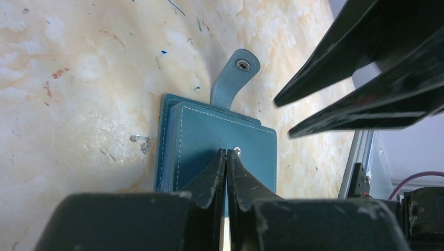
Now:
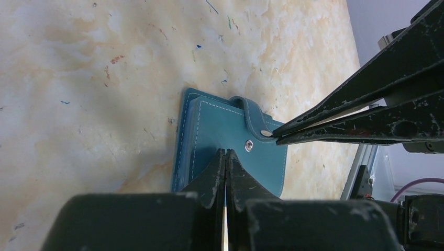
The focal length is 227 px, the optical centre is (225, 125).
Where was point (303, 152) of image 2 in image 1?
[293, 156]
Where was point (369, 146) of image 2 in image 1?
[363, 142]
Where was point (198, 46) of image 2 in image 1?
[163, 52]
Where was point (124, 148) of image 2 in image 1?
[75, 176]
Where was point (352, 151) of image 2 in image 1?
[345, 149]
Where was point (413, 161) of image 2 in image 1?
[408, 154]
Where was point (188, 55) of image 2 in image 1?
[152, 62]
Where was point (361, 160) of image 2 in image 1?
[356, 158]
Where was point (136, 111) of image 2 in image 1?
[89, 131]
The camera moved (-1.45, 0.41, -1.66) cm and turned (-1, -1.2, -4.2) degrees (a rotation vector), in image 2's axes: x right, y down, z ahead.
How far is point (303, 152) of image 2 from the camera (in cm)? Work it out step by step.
Same point in image 1: (293, 156)
Lens distortion: small
With the camera's turn undone = (293, 156) rotated by (1, 1.2, 4.2) degrees = (296, 157)
Disparity in x = 296 - 303 = -7 px, too small to triangulate
Depth ≈ 28.0 cm
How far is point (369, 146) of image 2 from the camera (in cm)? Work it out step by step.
Same point in image 1: (363, 142)
Lens distortion: small
With the camera's turn undone = (363, 142) rotated by (1, 1.2, 4.2) degrees = (368, 149)
Disparity in y = 149 - 146 = 3 px, too small to triangulate
Depth ≈ 50.3 cm
